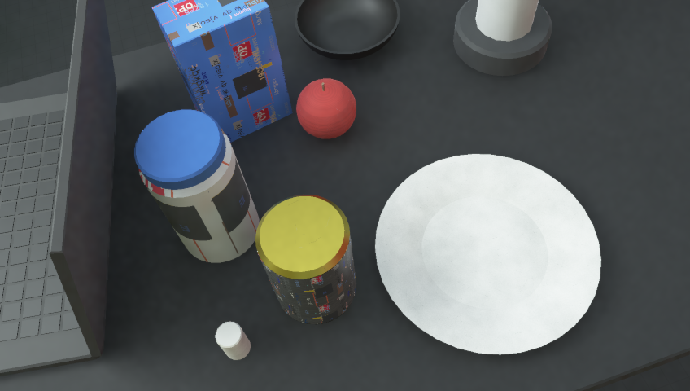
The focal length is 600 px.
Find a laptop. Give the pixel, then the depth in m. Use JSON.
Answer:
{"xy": [78, 211], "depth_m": 0.426}

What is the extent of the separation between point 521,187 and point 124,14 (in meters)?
1.531

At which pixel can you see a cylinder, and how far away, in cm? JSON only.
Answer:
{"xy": [233, 340], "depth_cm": 49.8}

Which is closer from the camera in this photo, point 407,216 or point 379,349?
point 379,349

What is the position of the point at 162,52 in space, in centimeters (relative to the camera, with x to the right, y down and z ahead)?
(-22.2, -17.4, 73.0)

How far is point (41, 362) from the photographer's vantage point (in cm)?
52.6

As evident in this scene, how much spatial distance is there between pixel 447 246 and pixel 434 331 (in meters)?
0.089

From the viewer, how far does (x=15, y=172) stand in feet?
2.080

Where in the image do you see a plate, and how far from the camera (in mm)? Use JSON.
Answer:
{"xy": [487, 254], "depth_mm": 560}

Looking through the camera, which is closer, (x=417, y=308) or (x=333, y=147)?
(x=417, y=308)

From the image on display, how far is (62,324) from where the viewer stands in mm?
543

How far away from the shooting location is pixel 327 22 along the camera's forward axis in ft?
2.401

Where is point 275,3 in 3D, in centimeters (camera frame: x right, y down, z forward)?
(-20.3, -55.9, 174.9)

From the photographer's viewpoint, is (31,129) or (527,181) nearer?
(527,181)

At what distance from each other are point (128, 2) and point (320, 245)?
160.1 centimetres

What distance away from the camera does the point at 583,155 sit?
61.4 centimetres

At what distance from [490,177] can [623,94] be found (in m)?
0.191

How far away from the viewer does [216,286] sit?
1.856ft

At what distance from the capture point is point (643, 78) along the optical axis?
0.661 m

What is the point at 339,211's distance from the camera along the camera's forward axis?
0.474 m

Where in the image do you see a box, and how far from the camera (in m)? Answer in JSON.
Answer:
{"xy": [228, 60], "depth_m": 0.561}
